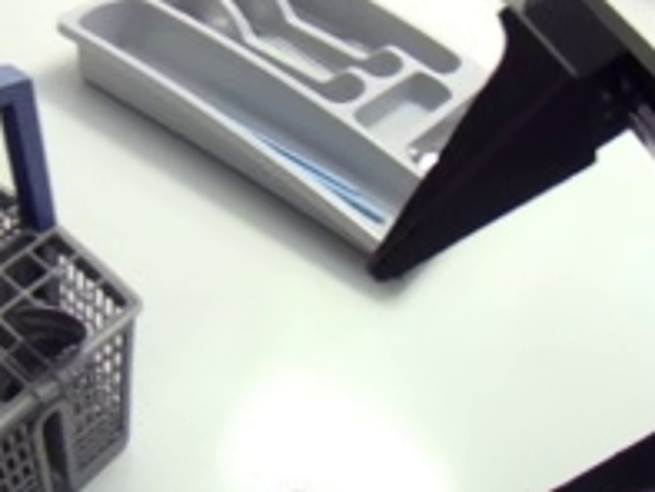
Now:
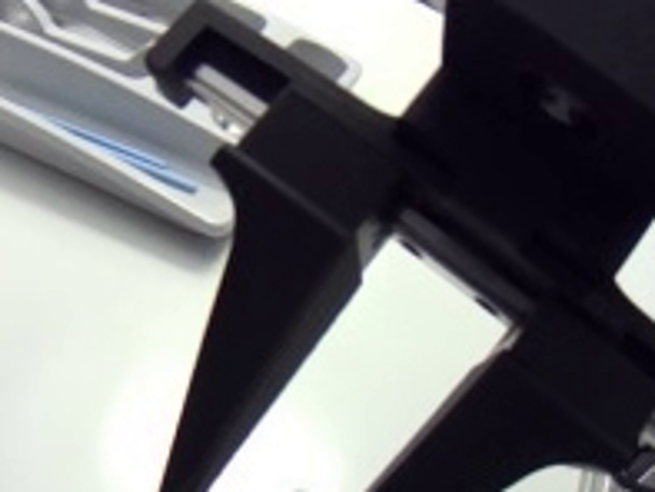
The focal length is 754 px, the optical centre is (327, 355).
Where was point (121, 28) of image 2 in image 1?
[318, 47]
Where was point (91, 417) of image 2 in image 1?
[266, 428]
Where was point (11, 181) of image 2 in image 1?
[205, 185]
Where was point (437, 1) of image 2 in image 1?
hidden
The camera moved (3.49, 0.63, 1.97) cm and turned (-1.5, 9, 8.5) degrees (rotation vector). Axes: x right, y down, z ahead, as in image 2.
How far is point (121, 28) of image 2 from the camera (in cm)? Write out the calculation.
Match in image 1: (318, 47)
Lens distortion: too large to triangulate
Estimated depth: about 64.3 cm
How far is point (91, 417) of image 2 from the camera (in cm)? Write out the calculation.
Match in image 1: (266, 428)
Lens distortion: too large to triangulate
Estimated depth: about 41.1 cm
